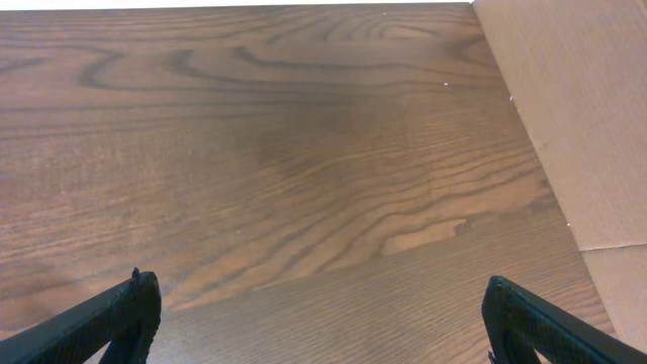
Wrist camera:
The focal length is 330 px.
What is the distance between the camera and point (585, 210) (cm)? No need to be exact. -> 43 cm.
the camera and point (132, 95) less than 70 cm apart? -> Yes.
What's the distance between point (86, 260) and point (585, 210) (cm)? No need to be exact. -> 59 cm.
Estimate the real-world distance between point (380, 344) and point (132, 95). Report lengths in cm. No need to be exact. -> 38 cm.
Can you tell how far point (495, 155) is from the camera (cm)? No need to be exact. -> 46 cm.
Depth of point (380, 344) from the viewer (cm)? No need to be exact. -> 34 cm.
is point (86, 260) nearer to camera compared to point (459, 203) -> Yes.
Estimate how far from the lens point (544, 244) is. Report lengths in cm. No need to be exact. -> 43 cm.
